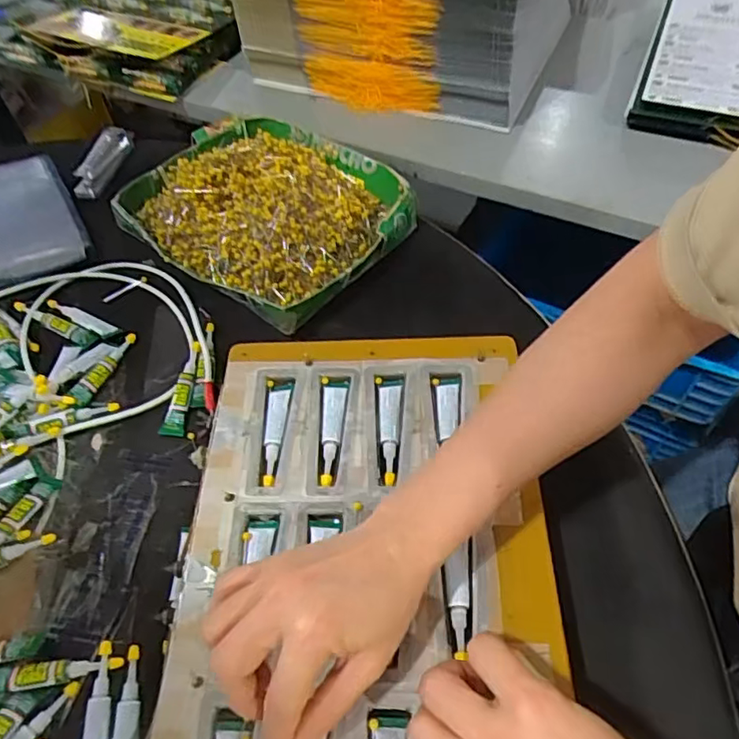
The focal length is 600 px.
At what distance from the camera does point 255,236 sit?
1.857 feet

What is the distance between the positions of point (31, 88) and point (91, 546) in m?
0.733

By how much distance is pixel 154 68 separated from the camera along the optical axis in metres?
0.792

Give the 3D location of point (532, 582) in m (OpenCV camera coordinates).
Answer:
(0.099, 0.129, 0.364)

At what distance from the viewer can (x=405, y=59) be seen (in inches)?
27.60

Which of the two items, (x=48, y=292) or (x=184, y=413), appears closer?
(x=184, y=413)

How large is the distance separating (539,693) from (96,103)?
0.900 metres

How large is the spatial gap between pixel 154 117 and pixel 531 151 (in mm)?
499

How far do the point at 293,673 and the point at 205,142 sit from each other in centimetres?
57.6

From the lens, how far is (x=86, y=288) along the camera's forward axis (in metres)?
0.590

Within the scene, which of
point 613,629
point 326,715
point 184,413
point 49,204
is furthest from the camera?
point 49,204

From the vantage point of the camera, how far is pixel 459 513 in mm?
328

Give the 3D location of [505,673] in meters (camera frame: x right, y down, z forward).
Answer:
(0.064, 0.143, 0.285)

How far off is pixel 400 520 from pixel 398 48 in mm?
581

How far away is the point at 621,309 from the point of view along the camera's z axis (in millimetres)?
330

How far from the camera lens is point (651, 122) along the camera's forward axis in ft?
2.238

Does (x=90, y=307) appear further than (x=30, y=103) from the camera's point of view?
No

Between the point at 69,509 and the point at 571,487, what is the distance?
1.223 feet

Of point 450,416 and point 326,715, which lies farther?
point 450,416

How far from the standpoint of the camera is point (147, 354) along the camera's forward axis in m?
0.545

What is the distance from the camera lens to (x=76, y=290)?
589mm

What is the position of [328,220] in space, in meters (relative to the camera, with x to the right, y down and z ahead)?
(-0.040, -0.145, 0.587)

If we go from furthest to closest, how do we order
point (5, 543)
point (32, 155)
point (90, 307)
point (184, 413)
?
point (32, 155)
point (90, 307)
point (184, 413)
point (5, 543)
